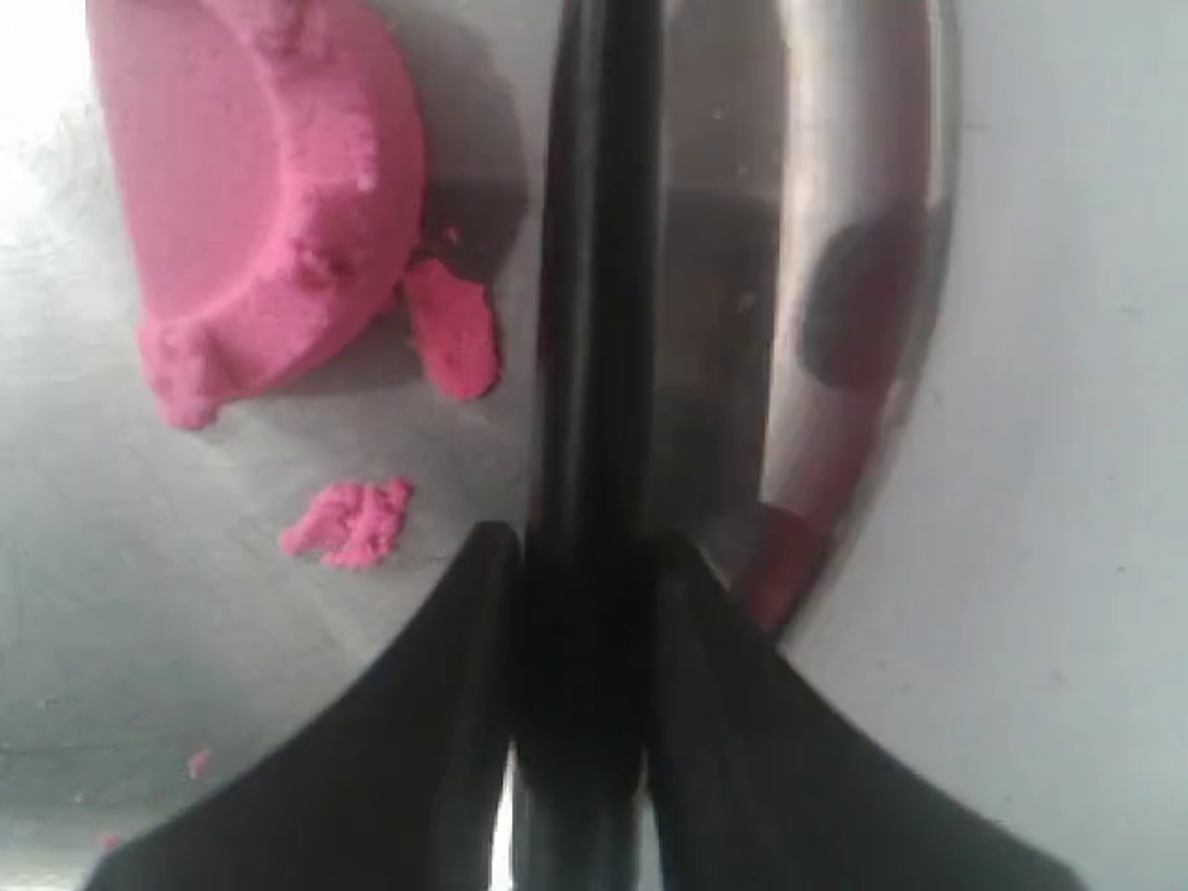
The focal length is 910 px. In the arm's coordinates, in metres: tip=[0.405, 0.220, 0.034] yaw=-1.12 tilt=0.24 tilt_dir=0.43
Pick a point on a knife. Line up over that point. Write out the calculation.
Knife: pixel (598, 277)
Where the gripper would land: (585, 594)
Gap right in the picture ≈ 0.000 m
Gap up in the picture ≈ 0.048 m
Picture right, in the arm's axes = (cos(yaw), sin(yaw)) = (cos(-1.12), sin(-1.12)) = (0.436, -0.900)
Picture up, in the arm's axes = (-sin(yaw), cos(yaw)) = (0.900, 0.436)
Move = gap right * picture right + gap up * picture up = 0.000 * (0.436, -0.900) + 0.048 * (0.900, 0.436) = (0.043, 0.021) m
New position = tip + move = (0.405, 0.220) + (0.043, 0.021) = (0.448, 0.241) m
Distance to move = sqrt(0.043^2 + 0.021^2) = 0.048 m
Lined up before the move (within 0.02 m)? 0.048 >= 0.02, so no
